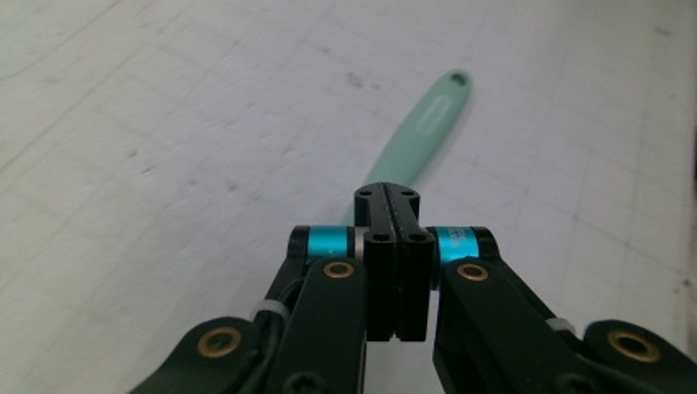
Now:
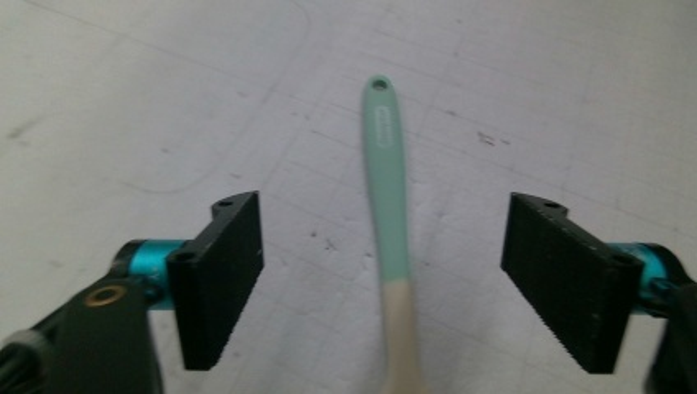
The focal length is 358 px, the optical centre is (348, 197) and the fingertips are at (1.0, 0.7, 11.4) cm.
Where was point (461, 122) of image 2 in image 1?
[332, 60]
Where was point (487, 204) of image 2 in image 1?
[340, 145]
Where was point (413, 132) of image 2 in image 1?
[277, 63]
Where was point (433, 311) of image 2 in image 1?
[251, 248]
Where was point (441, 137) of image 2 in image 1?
[307, 72]
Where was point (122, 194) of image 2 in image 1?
out of view
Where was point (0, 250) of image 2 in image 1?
out of view
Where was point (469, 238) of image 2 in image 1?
[311, 177]
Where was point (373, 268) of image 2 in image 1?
[194, 197]
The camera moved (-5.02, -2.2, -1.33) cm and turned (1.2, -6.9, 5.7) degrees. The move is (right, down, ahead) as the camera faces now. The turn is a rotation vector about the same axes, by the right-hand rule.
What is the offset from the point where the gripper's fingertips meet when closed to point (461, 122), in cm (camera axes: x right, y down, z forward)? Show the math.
Match in image 1: (332, 60)
Lens distortion: small
Corrected for the turn = (332, 60) rotated by (-1.2, 6.9, -5.7) degrees = (362, 69)
Parallax in x = 362 - 461 = -99 px
Pixels from centre = 362 - 348 = 14 px
Depth = (focal length * move right - pixels from centre * move ahead) / parallax = (358 * (-5.02) - 14 * (-1.33)) / (-99) = (-1797.16 - (-18.62)) / (-99) = -1778.54 / (-99) = 18.0 cm
Right of the camera = (x - centre x) * depth / focal length = (461 - 348) * 18.0 / 358 = 5.7 cm
Down from the camera = (y - centre y) * depth / focal length = (122 - 197) * 18.0 / 358 = -3.8 cm
Offset = (right, down, depth) - fingertips = (5.7, -3.8, 18.0) - (1.0, 0.7, 11.4) = (4.7, -4.5, 6.6) cm
Between the fingers? no
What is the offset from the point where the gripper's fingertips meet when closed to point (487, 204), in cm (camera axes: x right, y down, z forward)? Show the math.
Match in image 1: (340, 145)
Lens distortion: small
Corrected for the turn = (340, 145) rotated by (-1.2, 6.9, -5.7) degrees = (378, 151)
Parallax in x = 378 - 487 = -109 px
Pixels from centre = 378 - 348 = 30 px
Depth = (focal length * move right - pixels from centre * move ahead) / parallax = (358 * (-5.02) - 30 * (-1.33)) / (-109) = (-1797.16 - (-39.9)) / (-109) = -1757.26 / (-109) = 16.1 cm
Right of the camera = (x - centre x) * depth / focal length = (487 - 348) * 16.1 / 358 = 6.3 cm
Down from the camera = (y - centre y) * depth / focal length = (204 - 197) * 16.1 / 358 = 0.3 cm
Offset = (right, down, depth) - fingertips = (6.3, 0.3, 16.1) - (1.0, 0.7, 11.4) = (5.3, -0.4, 4.7) cm
Between the fingers? no
